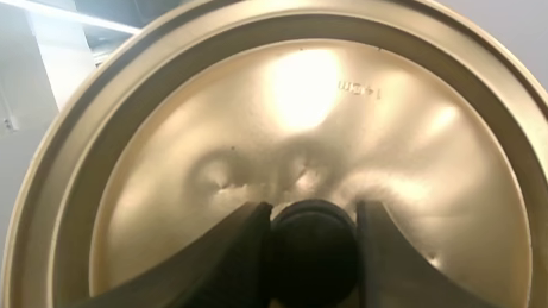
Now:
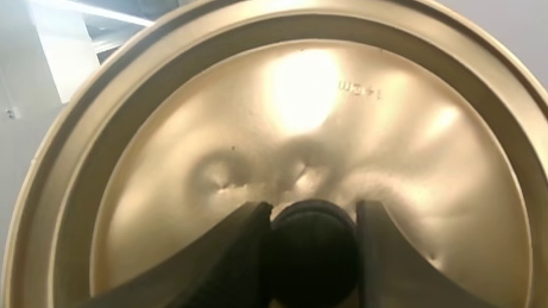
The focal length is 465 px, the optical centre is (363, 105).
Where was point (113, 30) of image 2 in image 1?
[112, 40]
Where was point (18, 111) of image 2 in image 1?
[16, 121]
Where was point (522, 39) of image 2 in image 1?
[520, 54]
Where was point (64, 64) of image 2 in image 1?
[63, 74]
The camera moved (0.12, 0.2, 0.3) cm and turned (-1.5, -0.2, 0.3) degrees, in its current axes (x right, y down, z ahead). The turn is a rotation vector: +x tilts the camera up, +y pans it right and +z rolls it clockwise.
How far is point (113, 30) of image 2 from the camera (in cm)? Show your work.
Same point in image 1: (112, 40)
Lens distortion: small
Without the rotation = (112, 40) rotated by (1.5, 0.2, -0.3) degrees = (113, 29)
Shift in y = 29 - 30 = -1 px, too small to triangulate
Depth by eye ≈ 446.9 cm
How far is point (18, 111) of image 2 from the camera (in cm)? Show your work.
Same point in image 1: (16, 121)
Lens distortion: too large to triangulate
Depth by eye ≈ 380.4 cm
